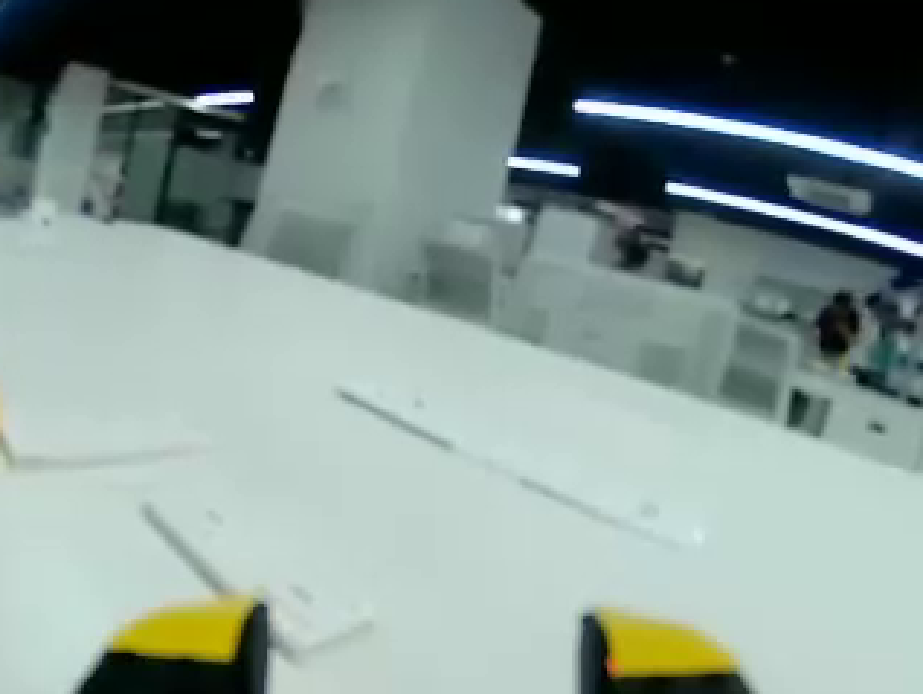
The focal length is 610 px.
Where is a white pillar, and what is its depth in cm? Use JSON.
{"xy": [413, 56], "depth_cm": 293.9}
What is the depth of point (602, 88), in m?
4.29
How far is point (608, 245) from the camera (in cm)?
281.9
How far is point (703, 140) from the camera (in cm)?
410.8
